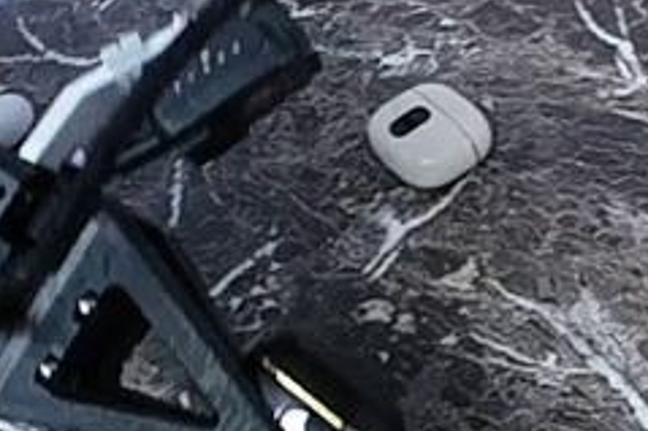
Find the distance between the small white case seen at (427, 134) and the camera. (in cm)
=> 38.1 cm
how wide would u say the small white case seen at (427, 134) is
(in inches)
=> 1.8 in
